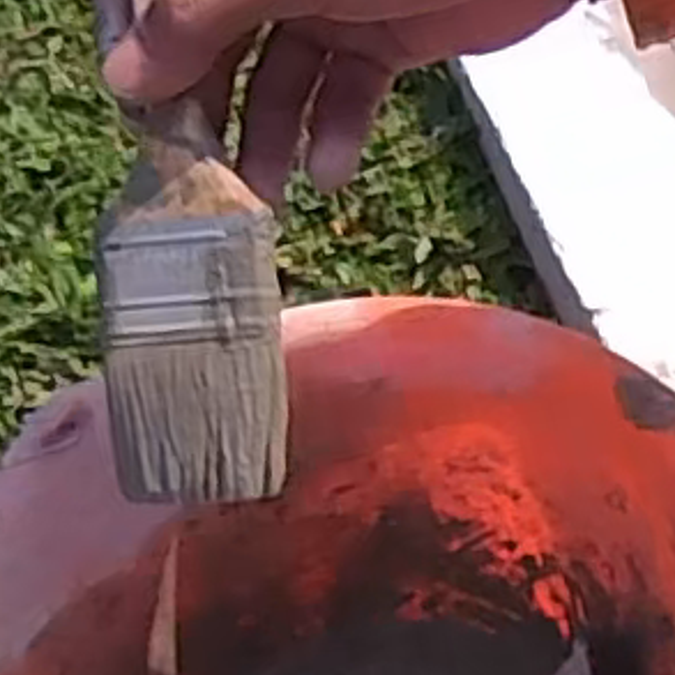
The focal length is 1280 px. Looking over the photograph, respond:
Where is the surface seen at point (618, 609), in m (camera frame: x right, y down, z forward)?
(0.107, 0.104, 0.485)

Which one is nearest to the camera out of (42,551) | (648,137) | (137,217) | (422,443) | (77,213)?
(137,217)

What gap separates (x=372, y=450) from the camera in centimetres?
49.6

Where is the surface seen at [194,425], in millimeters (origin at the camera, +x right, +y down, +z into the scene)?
(-37, 23, 341)

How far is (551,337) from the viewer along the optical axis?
441mm

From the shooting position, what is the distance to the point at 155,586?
499mm

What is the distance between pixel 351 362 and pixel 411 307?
0.030m

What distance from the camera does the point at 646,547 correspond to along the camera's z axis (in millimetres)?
448

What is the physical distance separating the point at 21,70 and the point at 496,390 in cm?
45.5

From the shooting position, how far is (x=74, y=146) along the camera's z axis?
2.461 feet

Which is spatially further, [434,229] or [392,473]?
[434,229]

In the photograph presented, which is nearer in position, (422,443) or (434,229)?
(422,443)

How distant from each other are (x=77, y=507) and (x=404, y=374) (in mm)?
123

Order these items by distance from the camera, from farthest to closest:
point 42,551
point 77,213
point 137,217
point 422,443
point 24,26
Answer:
point 24,26 → point 77,213 → point 422,443 → point 42,551 → point 137,217

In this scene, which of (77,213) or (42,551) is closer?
(42,551)

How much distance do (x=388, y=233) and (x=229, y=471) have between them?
372 millimetres

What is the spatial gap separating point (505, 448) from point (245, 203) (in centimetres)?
18.1

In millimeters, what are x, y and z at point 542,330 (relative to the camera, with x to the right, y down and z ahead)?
(71, -2, 443)

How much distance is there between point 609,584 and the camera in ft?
1.572

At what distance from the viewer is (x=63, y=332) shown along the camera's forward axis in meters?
0.694

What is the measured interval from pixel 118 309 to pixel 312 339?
0.391ft

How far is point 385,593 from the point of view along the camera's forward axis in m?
0.560

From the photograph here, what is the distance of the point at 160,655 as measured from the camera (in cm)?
51.2
